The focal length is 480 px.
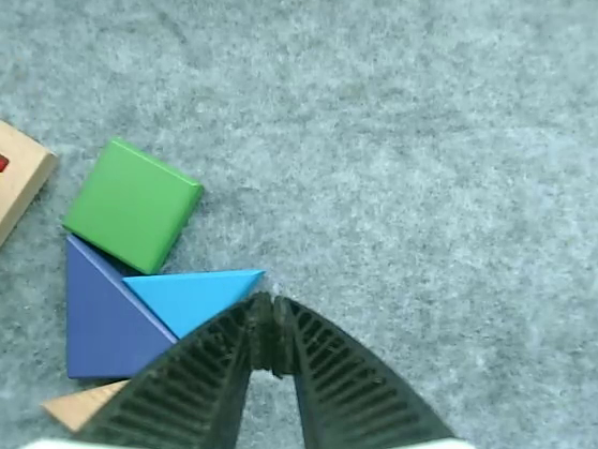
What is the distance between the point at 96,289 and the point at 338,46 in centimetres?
11.8

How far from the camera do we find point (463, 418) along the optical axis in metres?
0.158

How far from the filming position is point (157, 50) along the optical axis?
176mm

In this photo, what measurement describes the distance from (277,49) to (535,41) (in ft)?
0.304

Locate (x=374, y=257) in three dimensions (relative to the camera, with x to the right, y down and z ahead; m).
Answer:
(0.025, 0.011, 0.163)

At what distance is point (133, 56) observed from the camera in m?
0.176

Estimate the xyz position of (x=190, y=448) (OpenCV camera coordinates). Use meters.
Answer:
(-0.017, 0.036, 0.078)

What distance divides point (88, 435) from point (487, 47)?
0.553 feet

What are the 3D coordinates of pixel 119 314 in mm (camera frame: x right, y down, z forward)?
(-58, 29, 157)

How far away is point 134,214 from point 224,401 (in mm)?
89

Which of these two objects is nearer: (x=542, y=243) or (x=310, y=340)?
(x=310, y=340)

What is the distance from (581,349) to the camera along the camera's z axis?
15.9 centimetres

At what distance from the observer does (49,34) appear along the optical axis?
178mm

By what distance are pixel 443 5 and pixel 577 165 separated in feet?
0.242

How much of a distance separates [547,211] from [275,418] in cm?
11.4

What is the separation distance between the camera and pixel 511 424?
0.158m

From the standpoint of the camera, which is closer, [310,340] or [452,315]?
[310,340]

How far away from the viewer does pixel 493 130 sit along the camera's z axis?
0.169 m

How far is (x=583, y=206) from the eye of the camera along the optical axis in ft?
0.537

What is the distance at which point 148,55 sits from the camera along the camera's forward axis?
0.176 metres

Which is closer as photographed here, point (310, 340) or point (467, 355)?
point (310, 340)
